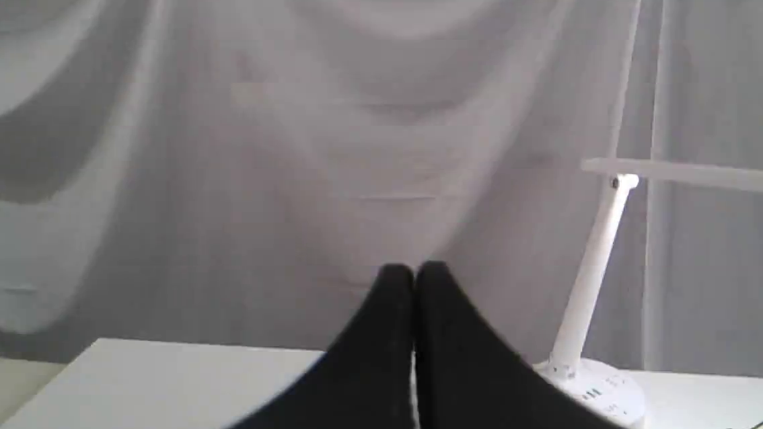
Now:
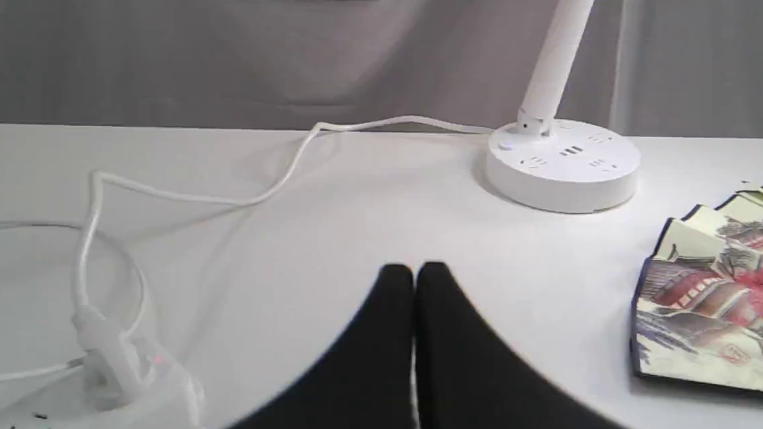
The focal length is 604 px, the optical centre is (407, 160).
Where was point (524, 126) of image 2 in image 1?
[554, 369]
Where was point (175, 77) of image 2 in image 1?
[260, 256]
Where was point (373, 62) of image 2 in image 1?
[430, 250]
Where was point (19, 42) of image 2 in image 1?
[137, 223]
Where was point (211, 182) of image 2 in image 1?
hidden
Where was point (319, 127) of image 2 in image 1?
hidden
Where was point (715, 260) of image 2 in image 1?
out of view
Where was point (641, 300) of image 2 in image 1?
out of view
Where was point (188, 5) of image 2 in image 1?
[278, 198]
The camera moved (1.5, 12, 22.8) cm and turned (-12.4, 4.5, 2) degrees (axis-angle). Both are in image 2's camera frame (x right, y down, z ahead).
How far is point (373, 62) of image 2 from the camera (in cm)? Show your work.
In image 1: (430, 250)
Lens distortion: small
With the camera's turn undone = (430, 250) rotated by (12.4, -4.5, -2) degrees = (383, 118)
Shift in y = 118 - 62 = 56 px
Pixels from centre = 118 - 160 = -42 px
Depth = (focal length * move down - pixels from centre * move ahead) / shift = (604 * 12 - (-42) * 22.8) / 56 = (7248 - (-957.6)) / 56 = 8205.6 / 56 = 146.5 cm
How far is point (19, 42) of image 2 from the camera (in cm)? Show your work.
In image 1: (137, 223)
Lens distortion: small
With the camera's turn undone = (137, 223) rotated by (12.4, -4.5, -2) degrees = (78, 102)
Shift in y = 102 - 42 = 60 px
Pixels from centre = 102 - 160 = -58 px
Depth = (focal length * move down - pixels from centre * move ahead) / shift = (604 * 12 - (-58) * 22.8) / 60 = (7248 - (-1322.4)) / 60 = 8570.4 / 60 = 142.8 cm
